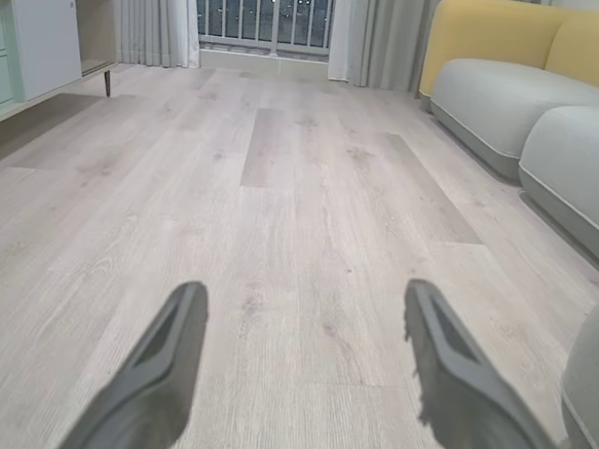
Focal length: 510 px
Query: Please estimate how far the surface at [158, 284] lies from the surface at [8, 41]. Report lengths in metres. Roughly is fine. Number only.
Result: 1.0
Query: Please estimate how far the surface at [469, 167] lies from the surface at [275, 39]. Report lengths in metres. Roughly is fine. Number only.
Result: 2.2
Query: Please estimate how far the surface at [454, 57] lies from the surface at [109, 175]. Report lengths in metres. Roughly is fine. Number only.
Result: 2.1
